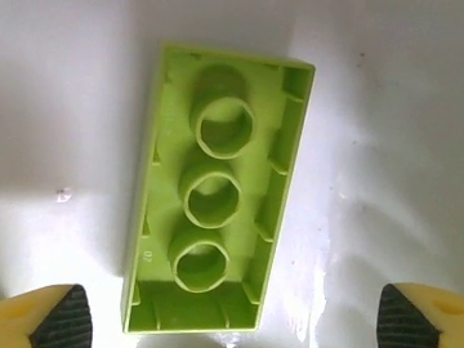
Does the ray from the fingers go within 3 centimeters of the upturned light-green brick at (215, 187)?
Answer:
yes
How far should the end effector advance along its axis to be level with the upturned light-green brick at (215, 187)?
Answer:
0.023 meters ahead.
